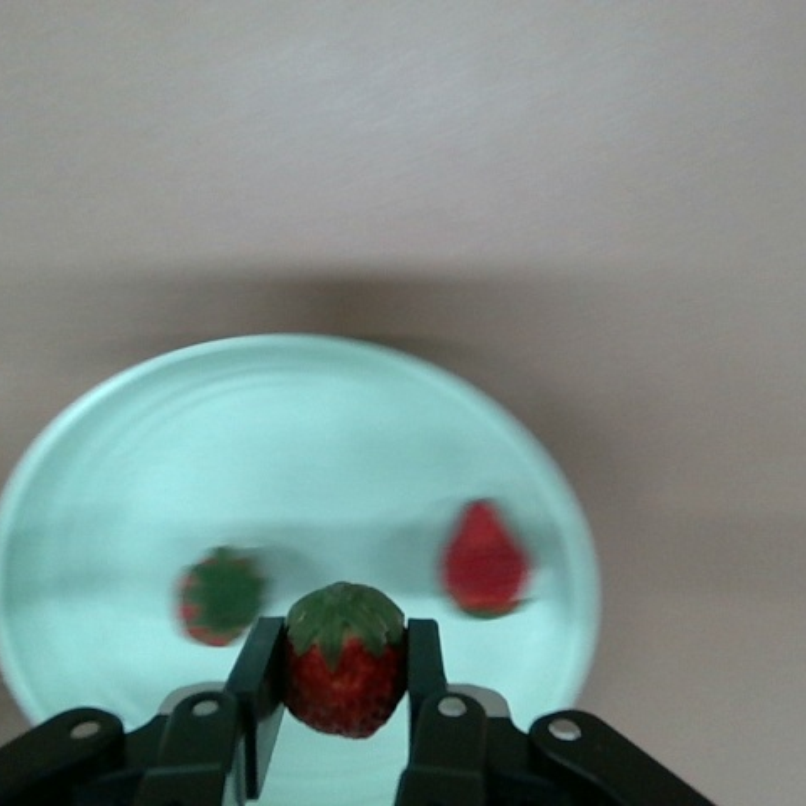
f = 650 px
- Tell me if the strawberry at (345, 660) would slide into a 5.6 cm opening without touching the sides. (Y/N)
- Y
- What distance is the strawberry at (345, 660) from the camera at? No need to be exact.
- Looks like 14 cm.
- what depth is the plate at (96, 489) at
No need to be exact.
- That's 21 cm.
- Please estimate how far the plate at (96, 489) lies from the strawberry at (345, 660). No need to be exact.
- 12 cm or so.
